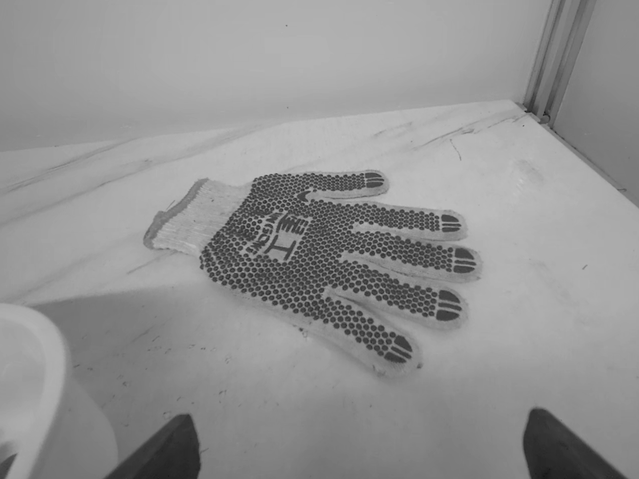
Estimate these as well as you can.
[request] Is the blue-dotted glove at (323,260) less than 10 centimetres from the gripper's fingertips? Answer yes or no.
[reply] no
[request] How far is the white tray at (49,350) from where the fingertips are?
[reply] From the end effector fingertips to the white tray at (49,350) it is 10.2 centimetres.
